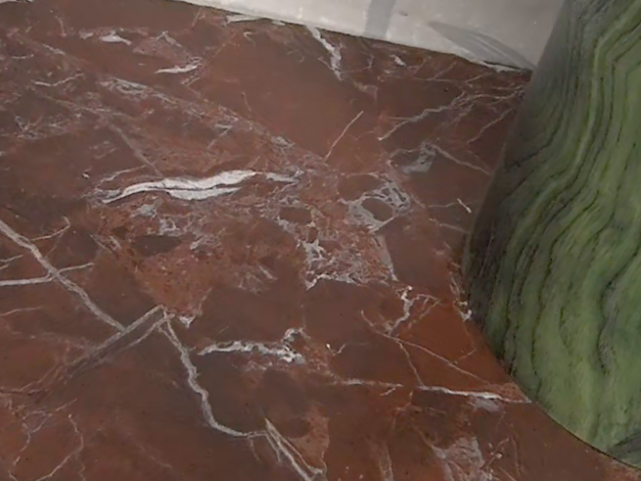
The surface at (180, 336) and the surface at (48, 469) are 8.8 cm apart.
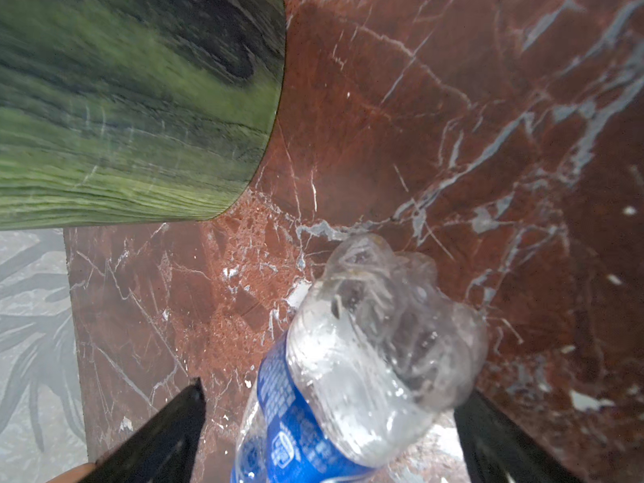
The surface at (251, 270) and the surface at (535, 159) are 15.3 cm apart.
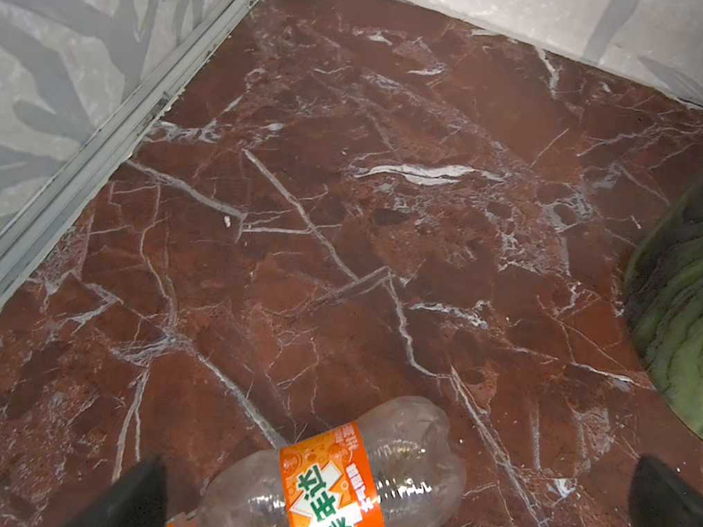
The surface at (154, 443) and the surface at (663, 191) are 42.0 cm apart.
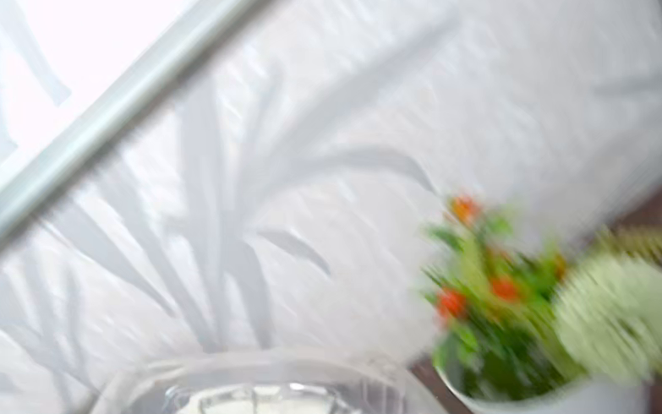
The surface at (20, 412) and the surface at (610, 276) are 56.3 cm apart.
